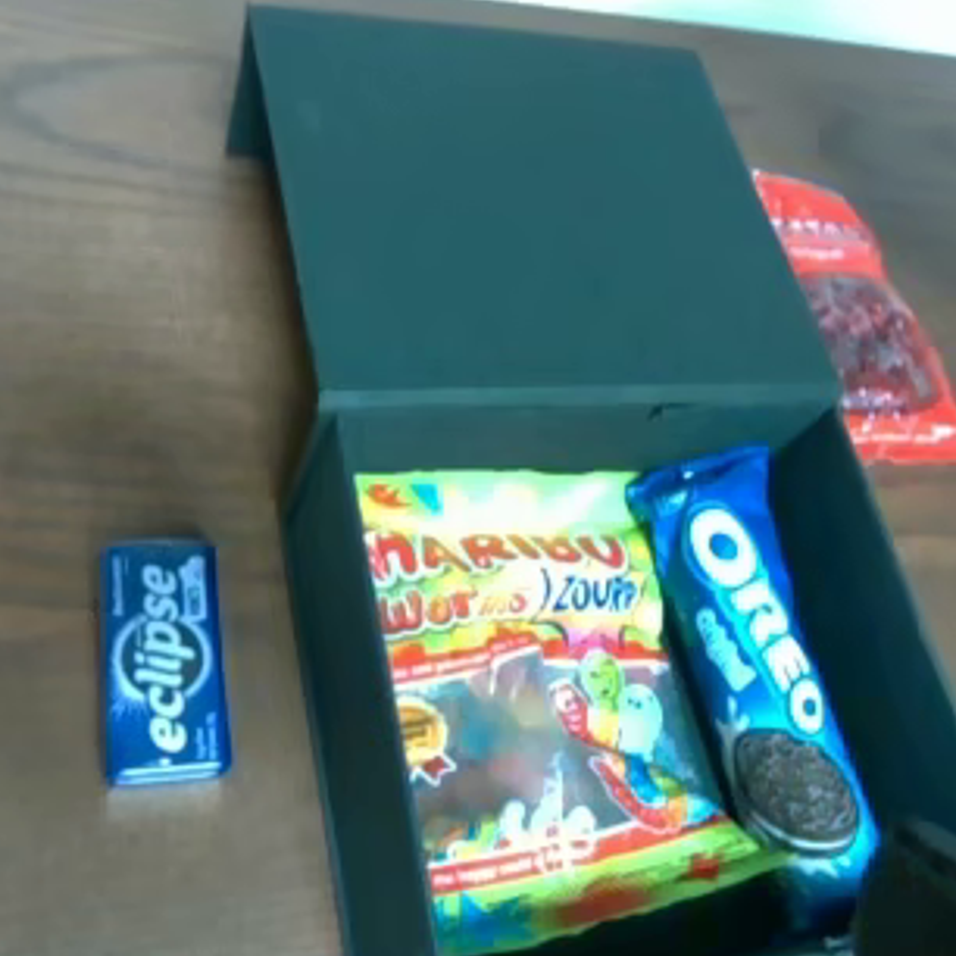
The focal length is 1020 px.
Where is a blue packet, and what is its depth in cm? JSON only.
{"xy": [698, 498], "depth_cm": 38.5}
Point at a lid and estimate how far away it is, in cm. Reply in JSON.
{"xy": [538, 260], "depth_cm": 36.2}
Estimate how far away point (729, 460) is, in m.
0.395
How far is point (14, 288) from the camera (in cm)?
39.6
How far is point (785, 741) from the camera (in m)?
0.348
